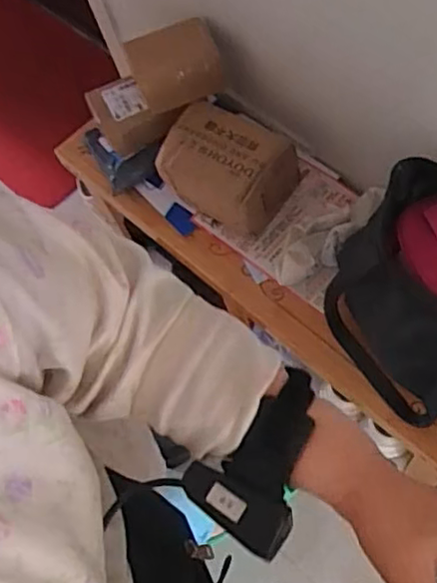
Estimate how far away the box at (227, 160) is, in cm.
100.3
